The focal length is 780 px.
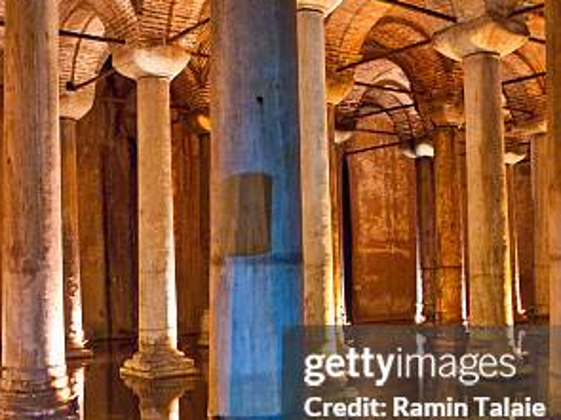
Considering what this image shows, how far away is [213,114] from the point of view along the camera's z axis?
4.53 meters

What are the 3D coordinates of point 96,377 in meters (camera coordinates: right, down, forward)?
(-2.89, 2.63, 11.82)

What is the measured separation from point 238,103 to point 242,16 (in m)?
0.50

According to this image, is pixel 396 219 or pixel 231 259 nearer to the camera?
pixel 231 259

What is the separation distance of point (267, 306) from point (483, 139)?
7867 millimetres

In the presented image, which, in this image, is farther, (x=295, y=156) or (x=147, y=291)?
(x=147, y=291)

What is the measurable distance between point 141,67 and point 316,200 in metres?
4.25

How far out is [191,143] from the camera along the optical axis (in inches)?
805

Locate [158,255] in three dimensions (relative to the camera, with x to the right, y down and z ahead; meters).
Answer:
(-1.83, 0.68, 11.50)

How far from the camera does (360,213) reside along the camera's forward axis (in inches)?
961

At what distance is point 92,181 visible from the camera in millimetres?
19216

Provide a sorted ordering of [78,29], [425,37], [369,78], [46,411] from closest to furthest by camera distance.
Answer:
1. [46,411]
2. [78,29]
3. [425,37]
4. [369,78]

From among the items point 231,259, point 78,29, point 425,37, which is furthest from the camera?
point 425,37

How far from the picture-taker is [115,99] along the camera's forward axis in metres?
19.9

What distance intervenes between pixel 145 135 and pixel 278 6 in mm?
7530

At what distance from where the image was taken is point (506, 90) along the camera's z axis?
19340mm

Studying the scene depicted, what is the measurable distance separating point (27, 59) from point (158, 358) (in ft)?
17.8

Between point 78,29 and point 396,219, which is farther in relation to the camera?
point 396,219

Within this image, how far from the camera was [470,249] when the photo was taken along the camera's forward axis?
11.6m

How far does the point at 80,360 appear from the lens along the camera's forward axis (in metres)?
13.9

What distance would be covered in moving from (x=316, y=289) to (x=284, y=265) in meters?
4.84

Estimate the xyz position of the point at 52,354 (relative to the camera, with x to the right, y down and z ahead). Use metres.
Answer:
(-2.16, 1.37, 7.09)

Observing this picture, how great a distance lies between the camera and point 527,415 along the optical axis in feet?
28.8
